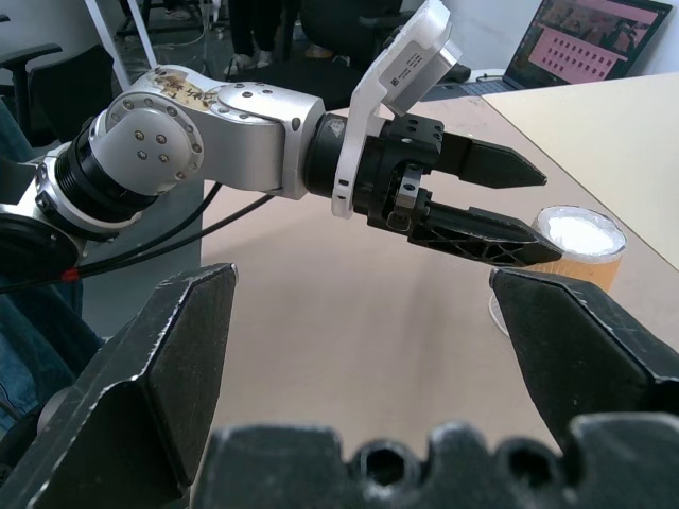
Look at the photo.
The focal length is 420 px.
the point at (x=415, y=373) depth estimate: 27.6 cm.
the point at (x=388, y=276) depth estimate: 34.2 cm.
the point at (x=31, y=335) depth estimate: 78.5 cm.
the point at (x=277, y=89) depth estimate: 22.8 cm.
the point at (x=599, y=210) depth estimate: 40.9 cm.
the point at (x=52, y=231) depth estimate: 25.7 cm.
